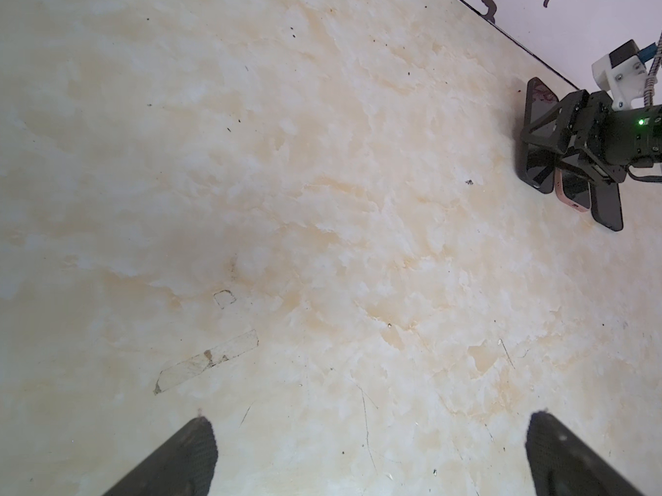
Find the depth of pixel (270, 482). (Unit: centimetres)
23.3cm

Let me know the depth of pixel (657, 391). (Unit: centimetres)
43.2cm

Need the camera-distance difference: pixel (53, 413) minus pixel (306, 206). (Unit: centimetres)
-9.1cm

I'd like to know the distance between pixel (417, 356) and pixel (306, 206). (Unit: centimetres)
16.6cm

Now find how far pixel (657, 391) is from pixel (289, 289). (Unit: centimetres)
57.0cm

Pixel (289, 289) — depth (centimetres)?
27.3cm

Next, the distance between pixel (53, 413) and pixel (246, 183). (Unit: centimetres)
18.1cm

